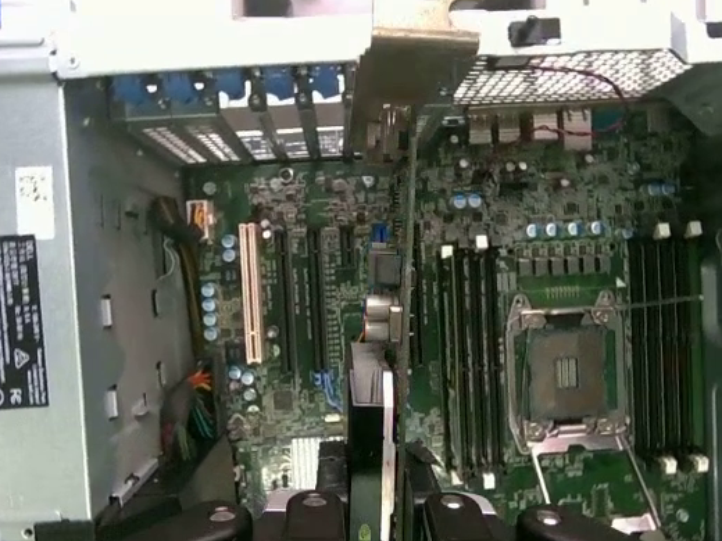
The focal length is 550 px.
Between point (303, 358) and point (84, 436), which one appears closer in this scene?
point (84, 436)

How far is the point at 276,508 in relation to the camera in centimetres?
10.7

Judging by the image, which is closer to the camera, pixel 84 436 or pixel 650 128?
pixel 84 436

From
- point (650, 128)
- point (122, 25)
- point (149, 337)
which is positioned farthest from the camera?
point (650, 128)

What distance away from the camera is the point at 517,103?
1.028 ft

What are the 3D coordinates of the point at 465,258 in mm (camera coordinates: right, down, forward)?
(65, -7, 345)

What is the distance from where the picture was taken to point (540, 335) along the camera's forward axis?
350 mm

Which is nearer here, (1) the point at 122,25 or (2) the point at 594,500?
(1) the point at 122,25

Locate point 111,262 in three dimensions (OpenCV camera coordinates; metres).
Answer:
(-0.108, -0.003, 0.233)

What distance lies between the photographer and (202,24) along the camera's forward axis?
19.5 cm

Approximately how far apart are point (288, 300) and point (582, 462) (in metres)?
0.217

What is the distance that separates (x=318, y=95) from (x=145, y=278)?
12.6 centimetres

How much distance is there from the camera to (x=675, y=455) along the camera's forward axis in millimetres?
343

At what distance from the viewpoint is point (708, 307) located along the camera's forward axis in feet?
1.149

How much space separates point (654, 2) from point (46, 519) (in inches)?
17.95

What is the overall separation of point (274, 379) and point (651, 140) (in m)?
0.286

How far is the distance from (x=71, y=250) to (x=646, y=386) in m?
0.339

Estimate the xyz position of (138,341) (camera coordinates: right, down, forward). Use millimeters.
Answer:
(-106, 34, 256)

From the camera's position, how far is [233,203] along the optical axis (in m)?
0.343

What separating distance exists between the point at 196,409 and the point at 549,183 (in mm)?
255

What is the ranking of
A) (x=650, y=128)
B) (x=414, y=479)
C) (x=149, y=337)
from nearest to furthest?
(x=414, y=479), (x=149, y=337), (x=650, y=128)

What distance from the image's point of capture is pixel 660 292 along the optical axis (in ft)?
1.160

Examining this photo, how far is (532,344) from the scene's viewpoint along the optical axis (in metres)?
0.349
